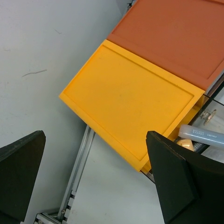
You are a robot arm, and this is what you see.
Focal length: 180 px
Quick one: lateral offset from the jaws to the light blue pen @ x=215, y=139? Answer in a sentence. Centering the tool tip on the light blue pen @ x=215, y=139 calls for a sideways translation of 18.5cm right.
What is the remaining forward travel for the fingers to reach the light blue pen @ x=215, y=139? Answer in a sentence. To be level with the light blue pen @ x=215, y=139, the gripper must still advance 6.8cm.
